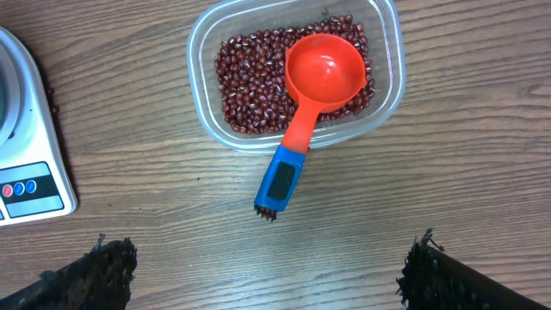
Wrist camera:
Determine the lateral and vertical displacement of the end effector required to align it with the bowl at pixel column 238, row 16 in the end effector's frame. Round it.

You'd move 0.03 metres to the left and 0.08 metres up.

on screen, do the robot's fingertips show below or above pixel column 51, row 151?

In the photo, the robot's fingertips are below pixel column 51, row 151.

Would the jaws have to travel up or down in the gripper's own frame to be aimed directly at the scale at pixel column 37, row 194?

The gripper should go down.

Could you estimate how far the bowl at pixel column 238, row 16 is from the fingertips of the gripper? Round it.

Close to 0.19 metres.

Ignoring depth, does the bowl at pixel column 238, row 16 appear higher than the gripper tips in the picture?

Yes.

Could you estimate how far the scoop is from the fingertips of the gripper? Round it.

Close to 0.19 metres.

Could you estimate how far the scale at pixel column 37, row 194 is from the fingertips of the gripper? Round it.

Close to 0.33 metres.

